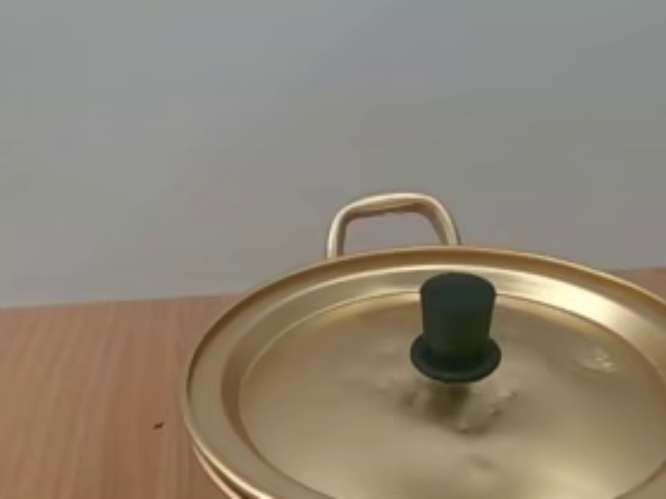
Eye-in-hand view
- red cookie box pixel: Not in this picture
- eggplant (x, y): Eggplant not visible
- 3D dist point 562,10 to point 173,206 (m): 0.21
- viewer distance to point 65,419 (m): 0.39
